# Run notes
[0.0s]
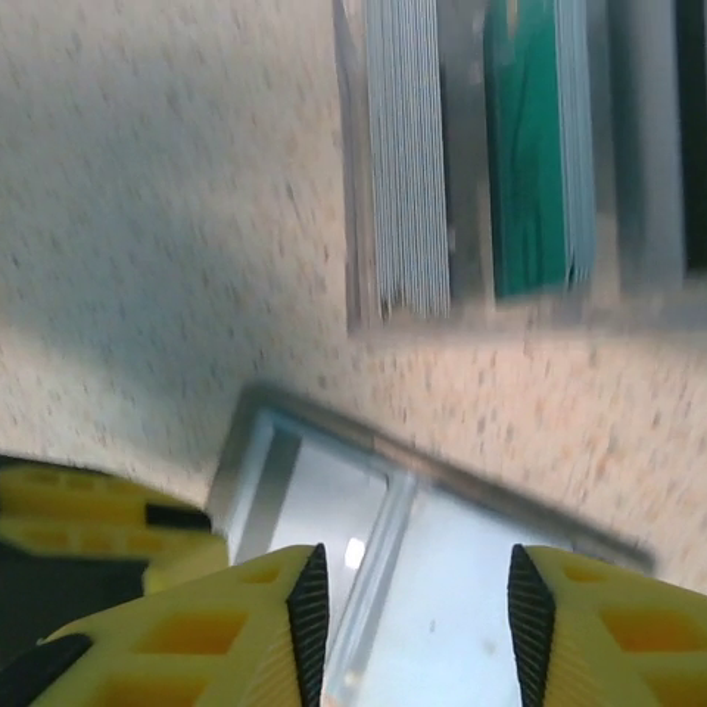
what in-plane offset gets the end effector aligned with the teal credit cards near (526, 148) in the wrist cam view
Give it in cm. The offset is 2.7 cm right and 5.6 cm up.
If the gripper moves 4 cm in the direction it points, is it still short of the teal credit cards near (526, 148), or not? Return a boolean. True
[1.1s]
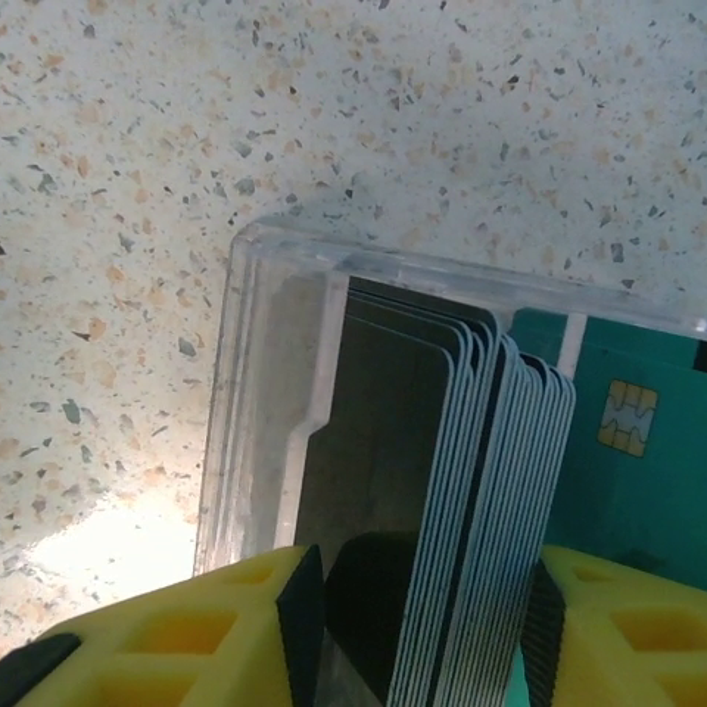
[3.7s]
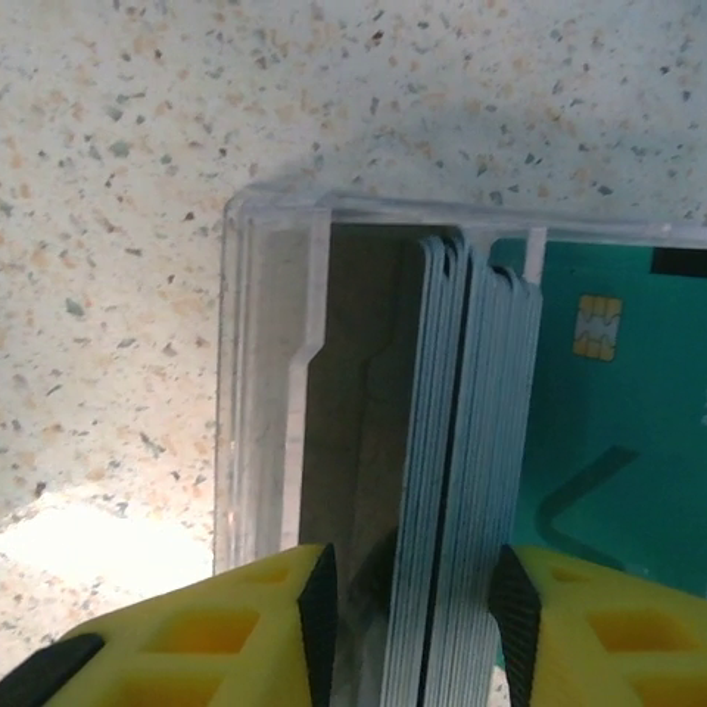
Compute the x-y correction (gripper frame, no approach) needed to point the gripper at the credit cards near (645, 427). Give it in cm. 3.6 cm right and 2.2 cm up in the gripper's frame.
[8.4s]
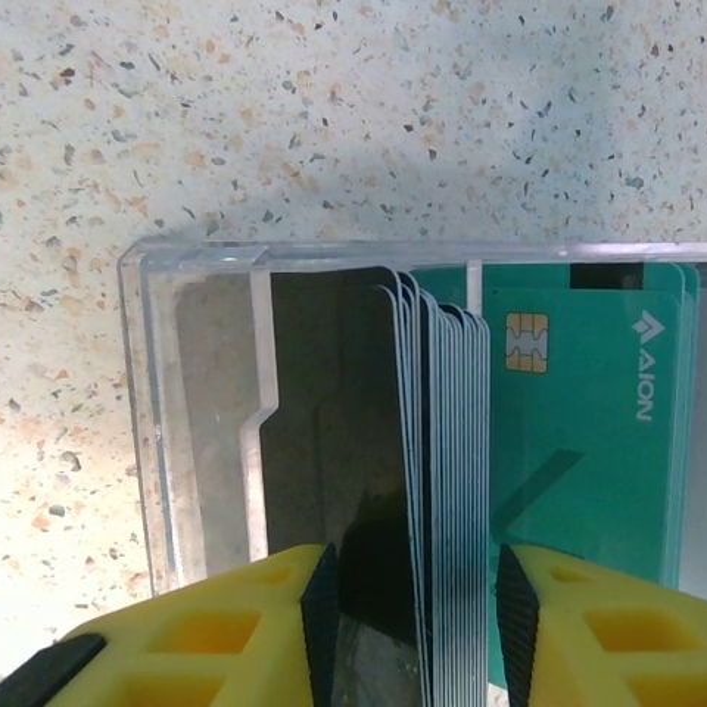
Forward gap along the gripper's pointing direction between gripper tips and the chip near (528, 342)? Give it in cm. 2.9 cm.
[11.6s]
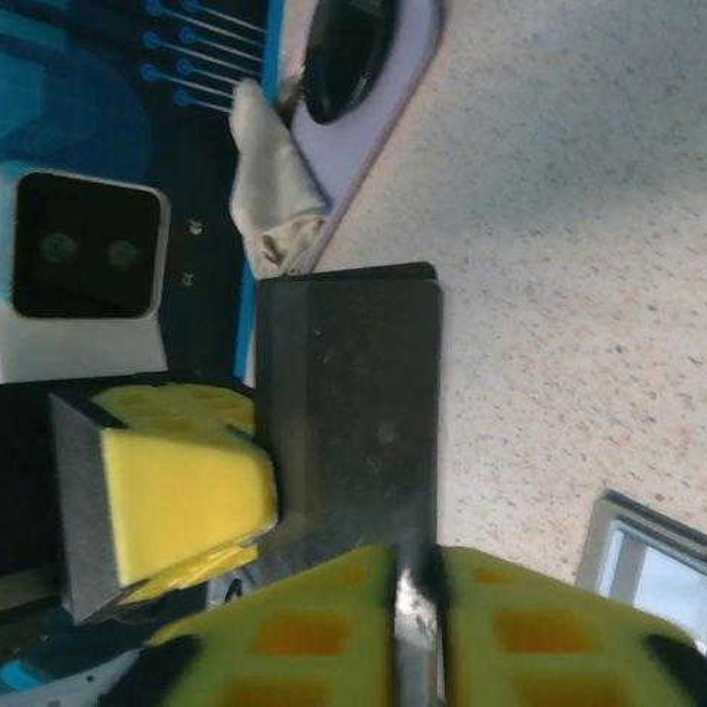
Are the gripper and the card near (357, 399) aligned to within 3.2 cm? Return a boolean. True
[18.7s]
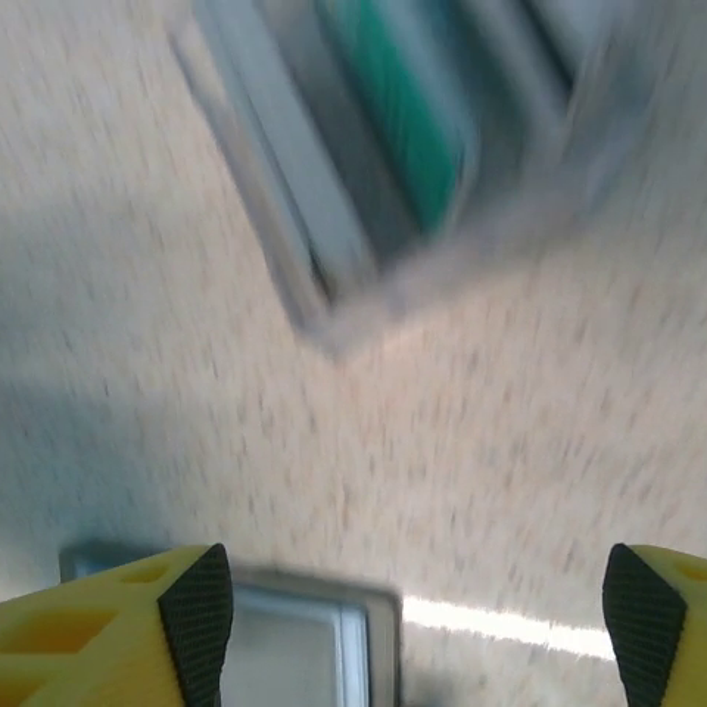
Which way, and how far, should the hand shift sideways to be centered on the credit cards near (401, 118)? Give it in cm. Just about 0.4 cm left.
